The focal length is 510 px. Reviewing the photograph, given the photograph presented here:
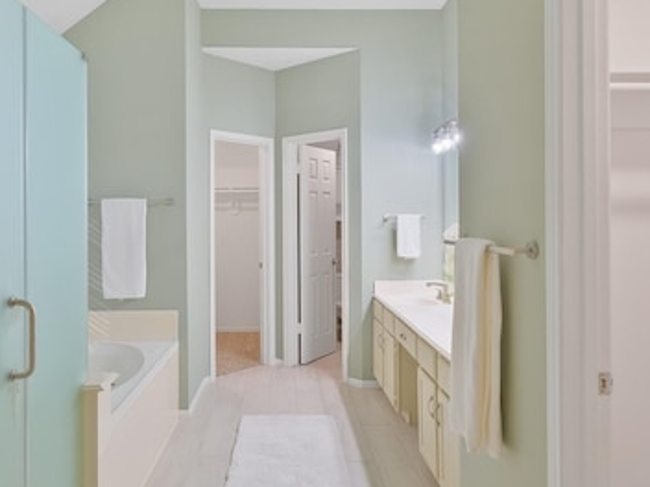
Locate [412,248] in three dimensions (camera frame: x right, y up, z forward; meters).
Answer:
(0.66, -0.02, 3.99)

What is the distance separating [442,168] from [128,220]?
2.39 meters

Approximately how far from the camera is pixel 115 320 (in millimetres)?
3351

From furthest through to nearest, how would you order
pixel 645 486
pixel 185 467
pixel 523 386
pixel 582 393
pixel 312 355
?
1. pixel 312 355
2. pixel 185 467
3. pixel 645 486
4. pixel 523 386
5. pixel 582 393

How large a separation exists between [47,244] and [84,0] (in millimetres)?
2470

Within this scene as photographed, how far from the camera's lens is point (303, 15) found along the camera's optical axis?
4000 millimetres

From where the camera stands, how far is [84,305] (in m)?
1.78

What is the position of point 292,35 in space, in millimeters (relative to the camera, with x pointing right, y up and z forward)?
(-267, 1667, 3993)

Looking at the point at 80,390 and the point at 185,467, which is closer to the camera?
the point at 80,390

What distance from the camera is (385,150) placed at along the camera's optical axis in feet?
13.3

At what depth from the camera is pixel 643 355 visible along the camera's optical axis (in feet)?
6.24

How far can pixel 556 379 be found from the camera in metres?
1.28

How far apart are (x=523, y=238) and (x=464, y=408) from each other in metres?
0.59

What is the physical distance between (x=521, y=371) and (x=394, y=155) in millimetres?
2764

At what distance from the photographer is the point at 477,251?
1.60m

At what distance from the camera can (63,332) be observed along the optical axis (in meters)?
1.60

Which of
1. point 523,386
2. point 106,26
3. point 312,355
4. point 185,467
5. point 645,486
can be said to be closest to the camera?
point 523,386

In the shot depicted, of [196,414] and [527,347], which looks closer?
[527,347]

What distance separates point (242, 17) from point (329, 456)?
322 centimetres

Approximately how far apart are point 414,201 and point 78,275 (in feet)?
9.45

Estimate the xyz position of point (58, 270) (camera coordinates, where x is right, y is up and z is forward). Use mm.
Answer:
(-832, -81, 1544)

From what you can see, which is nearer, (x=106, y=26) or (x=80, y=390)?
(x=80, y=390)

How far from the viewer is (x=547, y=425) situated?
1.35 m
